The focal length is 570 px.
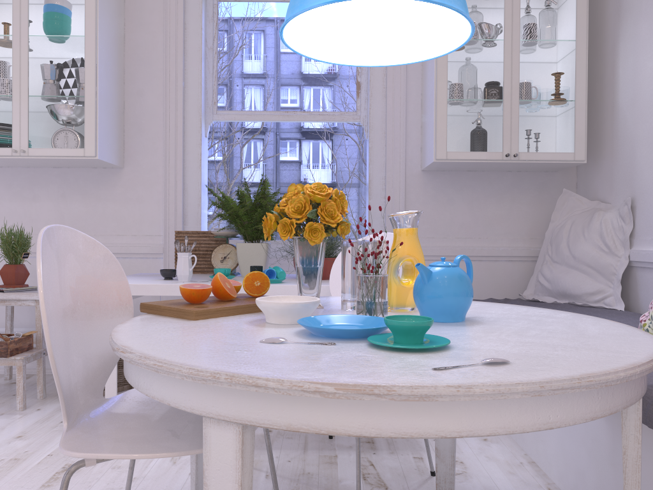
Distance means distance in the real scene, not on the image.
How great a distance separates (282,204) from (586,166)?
8.01 ft

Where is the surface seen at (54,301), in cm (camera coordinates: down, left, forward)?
(11, 55, 115)

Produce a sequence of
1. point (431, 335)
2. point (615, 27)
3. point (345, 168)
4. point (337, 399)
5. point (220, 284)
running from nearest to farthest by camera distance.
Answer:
point (337, 399) → point (431, 335) → point (220, 284) → point (615, 27) → point (345, 168)

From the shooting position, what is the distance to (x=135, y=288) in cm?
241

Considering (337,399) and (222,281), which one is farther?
(222,281)

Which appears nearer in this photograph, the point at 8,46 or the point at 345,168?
the point at 8,46

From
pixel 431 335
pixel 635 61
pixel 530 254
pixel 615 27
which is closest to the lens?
pixel 431 335

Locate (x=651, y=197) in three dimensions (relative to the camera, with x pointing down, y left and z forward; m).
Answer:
(-0.22, -1.52, 2.64)

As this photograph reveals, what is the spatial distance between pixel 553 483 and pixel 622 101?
1.99 m

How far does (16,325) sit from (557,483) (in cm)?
308

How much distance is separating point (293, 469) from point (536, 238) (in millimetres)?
2157

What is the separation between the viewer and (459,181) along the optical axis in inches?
135

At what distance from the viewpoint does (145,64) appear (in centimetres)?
341

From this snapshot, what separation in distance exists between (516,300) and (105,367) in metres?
2.40

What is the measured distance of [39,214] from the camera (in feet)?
11.2

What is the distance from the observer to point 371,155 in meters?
3.45

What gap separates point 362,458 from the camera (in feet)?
6.92

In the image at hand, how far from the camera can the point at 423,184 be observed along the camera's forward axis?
3.42 m

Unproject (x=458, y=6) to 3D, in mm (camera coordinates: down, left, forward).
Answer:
(-628, -346, 1487)

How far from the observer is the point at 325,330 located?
1.05 metres

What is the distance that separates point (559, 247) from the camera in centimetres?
310

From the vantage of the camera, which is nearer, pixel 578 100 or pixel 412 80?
pixel 578 100

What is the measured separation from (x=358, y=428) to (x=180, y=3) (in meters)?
3.28
